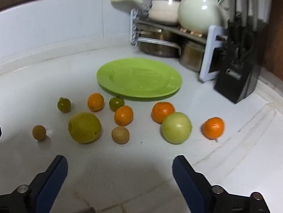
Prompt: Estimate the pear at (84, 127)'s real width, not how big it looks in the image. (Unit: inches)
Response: 1.9 in

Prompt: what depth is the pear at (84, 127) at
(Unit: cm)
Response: 22.0 cm

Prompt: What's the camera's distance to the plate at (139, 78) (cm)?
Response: 40.4 cm

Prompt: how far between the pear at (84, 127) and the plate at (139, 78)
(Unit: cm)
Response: 23.7 cm

